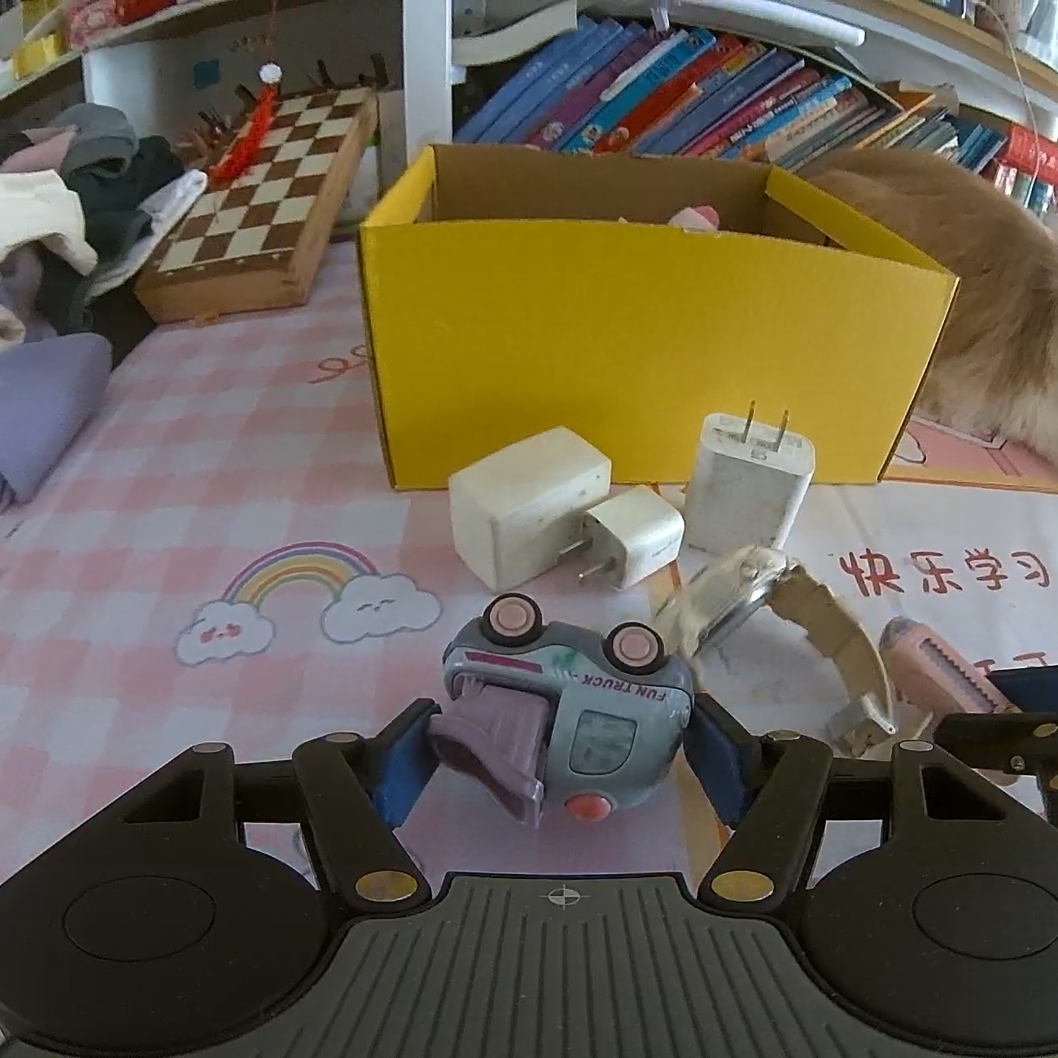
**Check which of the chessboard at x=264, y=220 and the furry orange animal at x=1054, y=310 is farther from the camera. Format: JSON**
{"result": "chessboard"}

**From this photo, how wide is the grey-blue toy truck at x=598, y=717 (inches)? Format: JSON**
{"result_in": 2}

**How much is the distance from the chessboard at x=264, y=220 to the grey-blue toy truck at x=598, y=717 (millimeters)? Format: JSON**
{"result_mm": 449}

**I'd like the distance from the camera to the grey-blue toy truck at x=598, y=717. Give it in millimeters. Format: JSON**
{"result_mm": 123}

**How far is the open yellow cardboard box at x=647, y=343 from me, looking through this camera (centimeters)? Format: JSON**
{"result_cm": 21}

